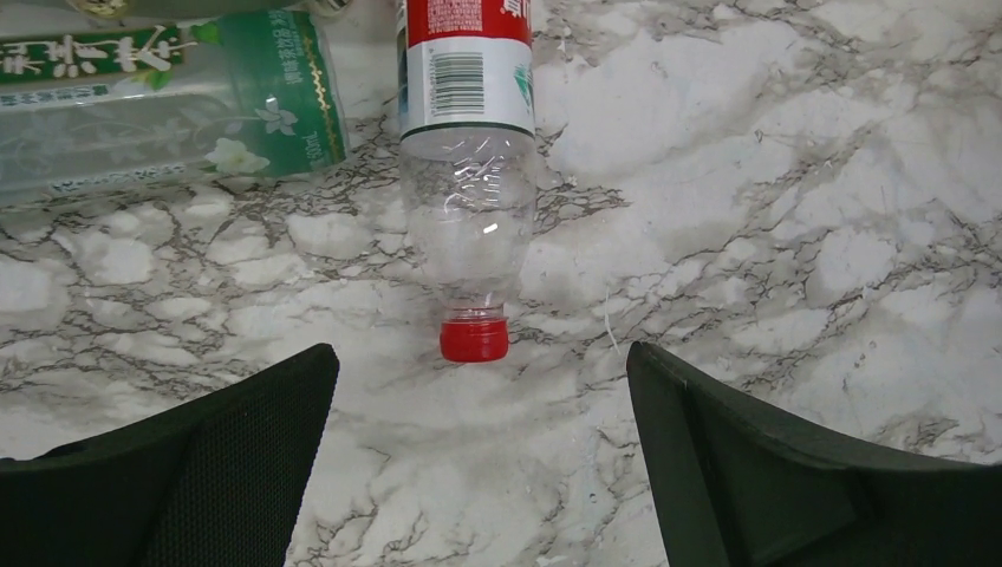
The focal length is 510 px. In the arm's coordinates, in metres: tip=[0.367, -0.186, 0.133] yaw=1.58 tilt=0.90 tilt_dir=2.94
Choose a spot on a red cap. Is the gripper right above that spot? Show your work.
Red cap: pixel (470, 339)
Going straight down, the gripper lands at: (439, 330)
Offset right in the image ≈ 0.013 m
Offset up in the image ≈ -0.004 m
Image right, in the arm's axes = (cos(yaw), sin(yaw)) = (cos(1.58), sin(1.58)) = (-0.009, 1.000)
Image up, in the arm's axes = (-sin(yaw), cos(yaw)) = (-1.000, -0.009)
Move = offset right · image right + offset up · image up = 0.013 · (-0.009, 1.000) + (-0.004) · (-1.000, -0.009) = (0.004, 0.013) m
New position = tip + move = (0.367, -0.186) + (0.004, 0.013) = (0.371, -0.173) m
Length of the move = √(0.004² + 0.013²) = 0.014 m
Lined up (within 0.02 m)? 0.014 < 0.02, so yes
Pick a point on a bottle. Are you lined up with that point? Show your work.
Bottle: pixel (464, 38)
Going straight down, the gripper lands at: (439, 330)
Offset right in the image ≈ 0.007 m
Offset up in the image ≈ 0.121 m
Image right, in the arm's axes = (cos(yaw), sin(yaw)) = (cos(1.58), sin(1.58)) = (-0.009, 1.000)
Image up, in the arm's axes = (-sin(yaw), cos(yaw)) = (-1.000, -0.009)
Move = offset right · image right + offset up · image up = 0.007 · (-0.009, 1.000) + 0.121 · (-1.000, -0.009) = (-0.121, 0.006) m
New position = tip + move = (0.367, -0.186) + (-0.121, 0.006) = (0.246, -0.180) m
Length of the move = √((-0.121)² + 0.006²) = 0.121 m
Lined up (within 0.02 m)? 0.121 ≥ 0.02, so no
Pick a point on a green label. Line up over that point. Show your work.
Green label: pixel (75, 56)
Going straight down, the gripper lands at: (439, 330)
Offset right in the image ≈ -0.130 m
Offset up in the image ≈ 0.100 m
Image right, in the arm's axes = (cos(yaw), sin(yaw)) = (cos(1.58), sin(1.58)) = (-0.009, 1.000)
Image up, in the arm's axes = (-sin(yaw), cos(yaw)) = (-1.000, -0.009)
Move = offset right · image right + offset up · image up = -0.130 · (-0.009, 1.000) + 0.100 · (-1.000, -0.009) = (-0.099, -0.131) m
New position = tip + move = (0.367, -0.186) + (-0.099, -0.131) = (0.268, -0.317) m
Length of the move = √((-0.099)² + (-0.131)²) = 0.164 m
Lined up before the move (within 0.02 m)? 0.164 ≥ 0.02, so no
